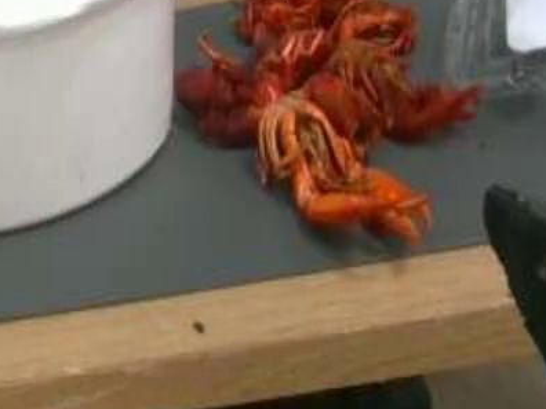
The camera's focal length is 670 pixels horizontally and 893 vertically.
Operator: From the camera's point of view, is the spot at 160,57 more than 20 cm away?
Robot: yes
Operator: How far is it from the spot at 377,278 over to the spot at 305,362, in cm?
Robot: 4.4
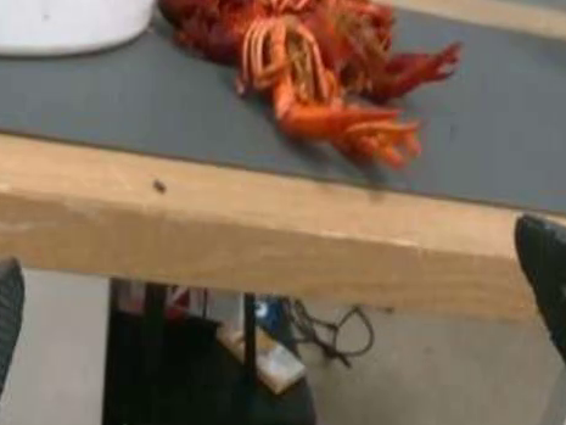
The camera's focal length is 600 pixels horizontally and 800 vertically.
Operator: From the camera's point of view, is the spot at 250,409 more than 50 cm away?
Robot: yes
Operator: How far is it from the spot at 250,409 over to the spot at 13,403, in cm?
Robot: 45.1
